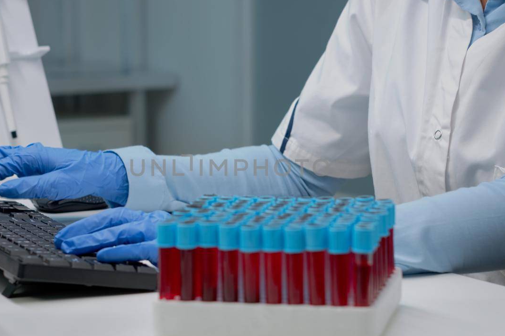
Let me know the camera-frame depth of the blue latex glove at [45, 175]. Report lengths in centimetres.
About 120.9 centimetres
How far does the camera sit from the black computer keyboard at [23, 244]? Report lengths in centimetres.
About 99.4 centimetres
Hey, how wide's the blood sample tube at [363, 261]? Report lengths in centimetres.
About 1.4 centimetres
